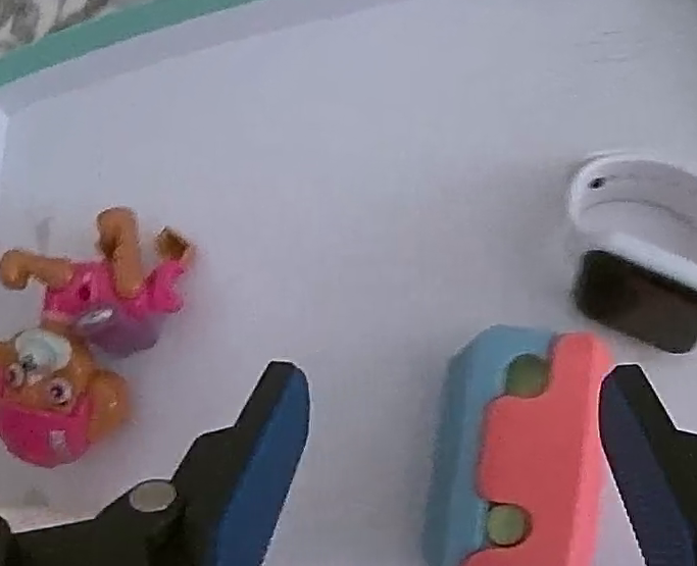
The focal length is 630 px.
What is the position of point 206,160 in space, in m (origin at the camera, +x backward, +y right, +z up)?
(-0.206, -0.049, 0.040)

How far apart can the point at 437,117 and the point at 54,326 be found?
0.441 ft

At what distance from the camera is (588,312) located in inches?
6.29

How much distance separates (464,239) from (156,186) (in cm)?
10.6

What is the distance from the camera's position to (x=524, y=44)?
0.195m

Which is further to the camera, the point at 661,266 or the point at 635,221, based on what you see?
the point at 635,221

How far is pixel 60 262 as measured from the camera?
6.85 inches

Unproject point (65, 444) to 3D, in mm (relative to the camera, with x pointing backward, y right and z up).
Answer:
(-160, -80, -46)

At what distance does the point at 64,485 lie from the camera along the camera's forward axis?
0.186 meters

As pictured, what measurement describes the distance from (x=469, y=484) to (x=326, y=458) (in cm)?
4.5

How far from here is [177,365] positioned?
0.188 meters

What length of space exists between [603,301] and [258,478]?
10.3cm

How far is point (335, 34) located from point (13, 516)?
20.4cm

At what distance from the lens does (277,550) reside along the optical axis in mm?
167

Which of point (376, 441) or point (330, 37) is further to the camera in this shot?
point (330, 37)

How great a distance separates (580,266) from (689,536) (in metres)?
0.092

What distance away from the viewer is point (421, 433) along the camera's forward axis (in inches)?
6.61

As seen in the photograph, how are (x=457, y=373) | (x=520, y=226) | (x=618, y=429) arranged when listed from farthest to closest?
(x=520, y=226), (x=457, y=373), (x=618, y=429)

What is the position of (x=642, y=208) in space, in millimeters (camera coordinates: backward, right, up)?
(-170, 86, 21)

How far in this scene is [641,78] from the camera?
0.600 feet

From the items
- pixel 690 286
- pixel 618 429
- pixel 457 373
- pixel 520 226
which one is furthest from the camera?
pixel 520 226

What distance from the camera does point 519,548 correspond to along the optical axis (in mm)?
135

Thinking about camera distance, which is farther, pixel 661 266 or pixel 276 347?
pixel 276 347
